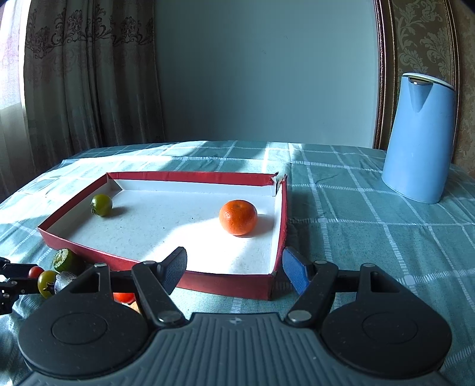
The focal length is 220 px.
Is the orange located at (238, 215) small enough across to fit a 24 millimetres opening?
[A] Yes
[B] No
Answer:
[B]
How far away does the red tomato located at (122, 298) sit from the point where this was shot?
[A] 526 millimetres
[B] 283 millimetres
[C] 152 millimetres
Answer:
[C]
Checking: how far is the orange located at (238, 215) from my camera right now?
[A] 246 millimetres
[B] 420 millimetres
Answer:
[A]
